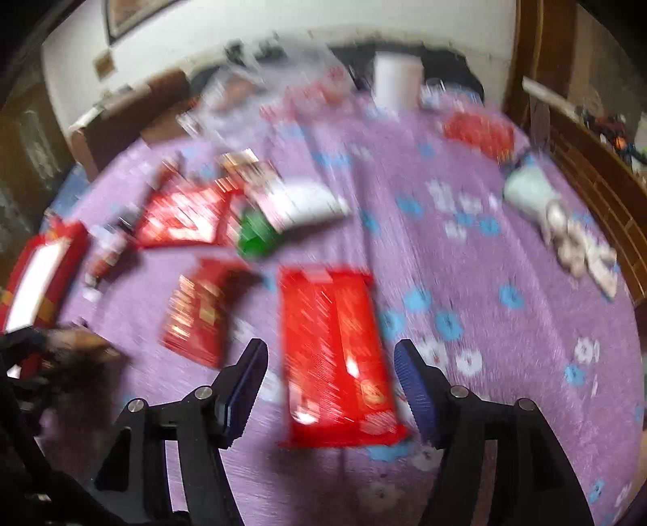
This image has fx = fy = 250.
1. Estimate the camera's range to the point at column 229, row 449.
roughly 10.5cm
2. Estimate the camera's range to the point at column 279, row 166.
roughly 24.7cm
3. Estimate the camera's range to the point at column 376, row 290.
roughly 15.8cm
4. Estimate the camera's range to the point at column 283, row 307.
roughly 13.9cm
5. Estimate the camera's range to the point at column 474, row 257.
roughly 17.1cm
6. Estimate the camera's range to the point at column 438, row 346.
roughly 13.4cm
